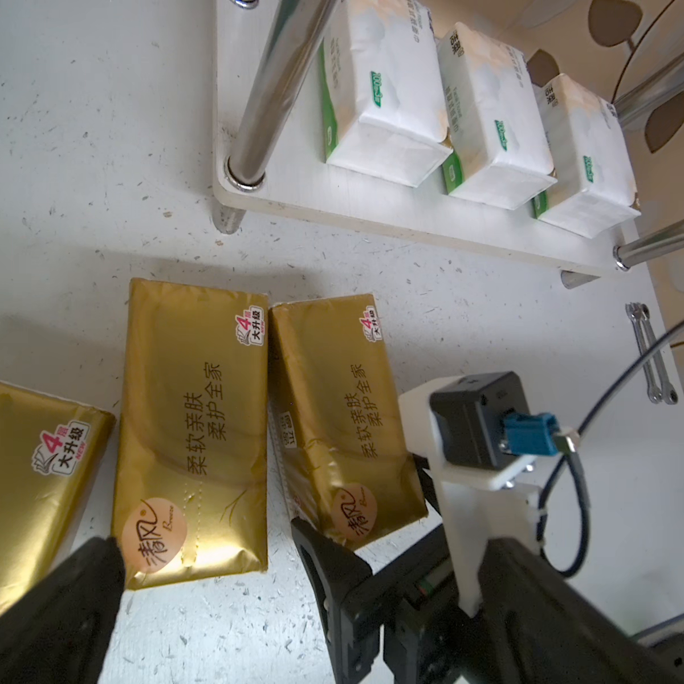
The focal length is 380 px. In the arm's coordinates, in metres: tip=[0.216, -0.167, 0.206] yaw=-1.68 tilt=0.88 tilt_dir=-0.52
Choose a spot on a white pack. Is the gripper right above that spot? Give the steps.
White pack: at (382, 105)
Where the gripper would land: (205, 515)
Gap right in the picture: about 0.091 m
Gap up in the picture: about 0.243 m
Picture right, in the arm's axes = (cos(yaw), sin(yaw)) = (cos(-1.68), sin(-1.68)) = (-0.109, -0.994)
Picture up, in the arm's axes = (-sin(yaw), cos(yaw)) = (0.994, -0.109)
Move = gap right * picture right + gap up * picture up = 0.091 * (-0.109, -0.994) + 0.243 * (0.994, -0.109) = (0.232, -0.117) m
Goal = tip + move = (0.216, -0.167) + (0.232, -0.117) = (0.448, -0.284) m
Distance to move = sqrt(0.232^2 + (-0.117)^2) = 0.260 m
Lined up (within 0.02 m)? 0.260 >= 0.02, so no
